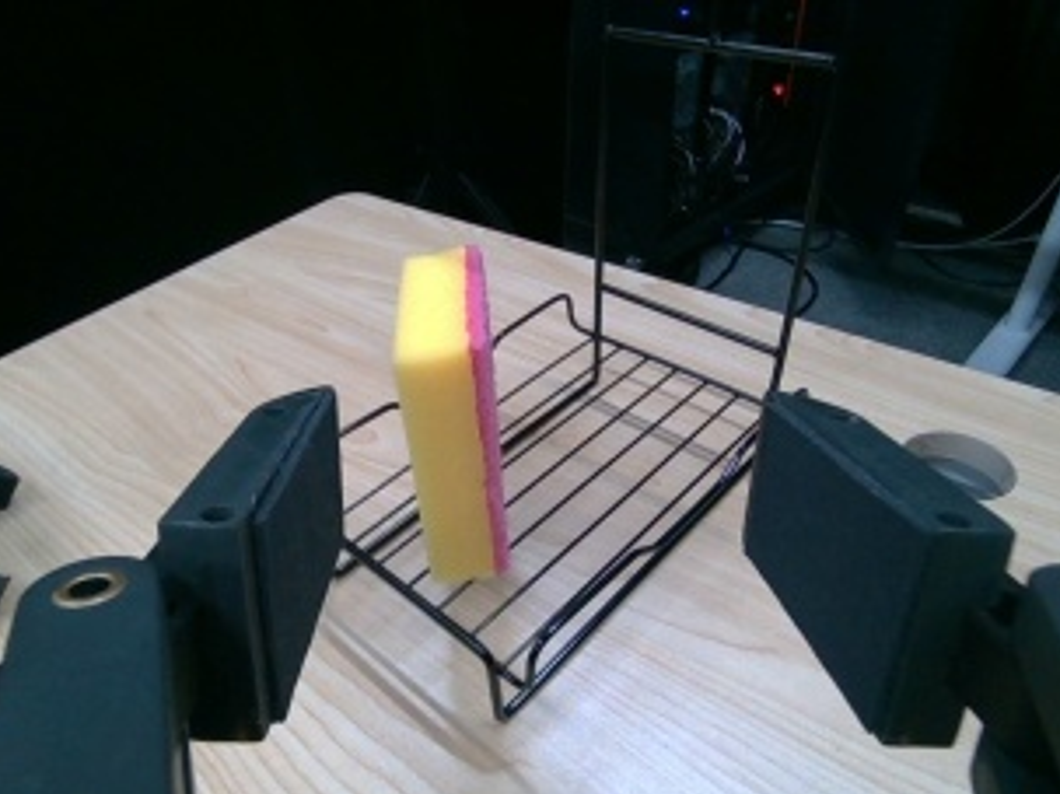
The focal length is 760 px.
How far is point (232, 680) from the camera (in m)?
0.073
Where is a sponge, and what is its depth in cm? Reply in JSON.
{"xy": [442, 334], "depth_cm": 23.3}
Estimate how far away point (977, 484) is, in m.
0.371
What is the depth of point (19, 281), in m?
0.883
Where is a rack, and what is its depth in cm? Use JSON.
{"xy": [627, 428], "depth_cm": 41.4}
